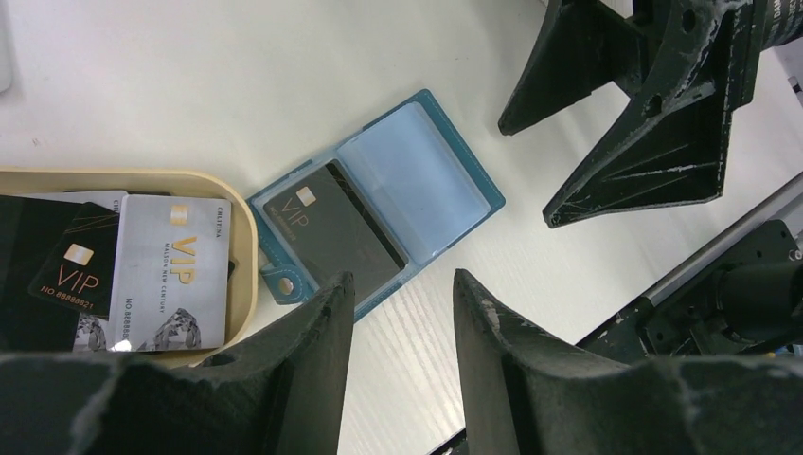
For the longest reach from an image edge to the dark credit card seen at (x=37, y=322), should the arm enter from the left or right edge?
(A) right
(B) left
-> (A) right
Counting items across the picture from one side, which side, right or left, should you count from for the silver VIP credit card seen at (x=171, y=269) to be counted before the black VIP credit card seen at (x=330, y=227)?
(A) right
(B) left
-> (B) left
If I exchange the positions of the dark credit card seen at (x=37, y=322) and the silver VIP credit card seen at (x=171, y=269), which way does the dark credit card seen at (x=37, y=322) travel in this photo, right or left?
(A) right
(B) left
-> (A) right
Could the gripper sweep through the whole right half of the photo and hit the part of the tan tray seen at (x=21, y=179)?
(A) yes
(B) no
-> (B) no
